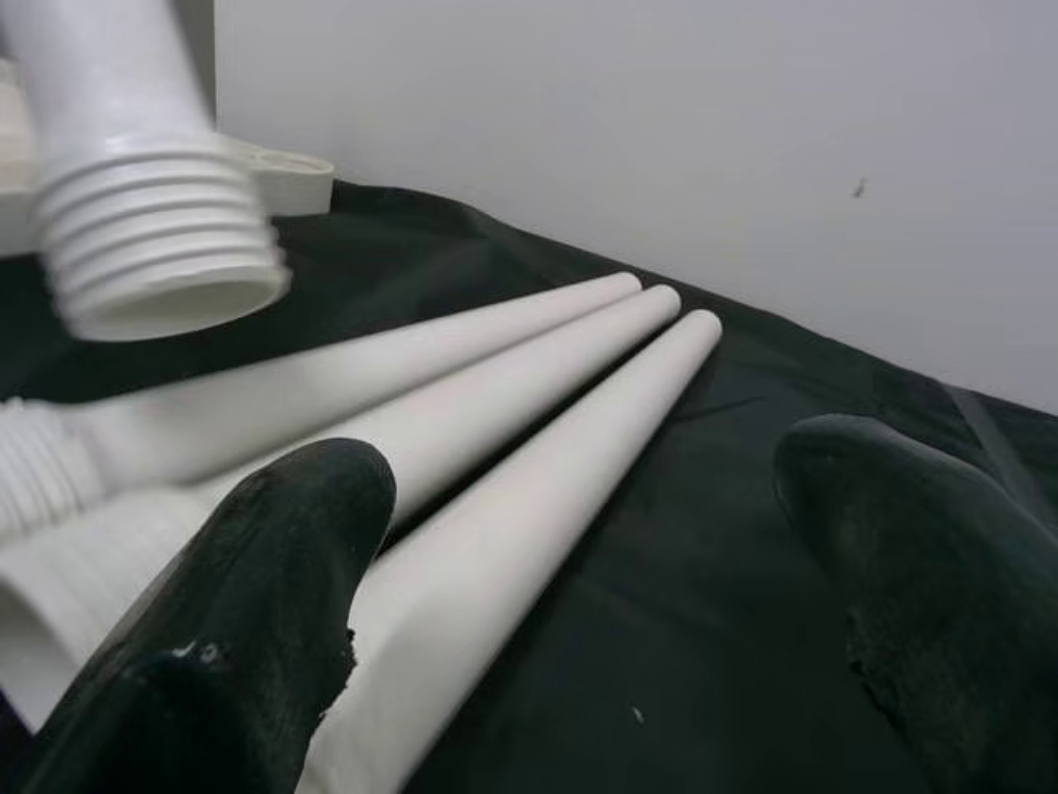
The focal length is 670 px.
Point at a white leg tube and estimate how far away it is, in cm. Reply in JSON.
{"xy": [438, 604], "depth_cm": 13.7}
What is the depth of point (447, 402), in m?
0.210
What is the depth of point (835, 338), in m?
0.494
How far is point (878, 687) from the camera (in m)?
0.075
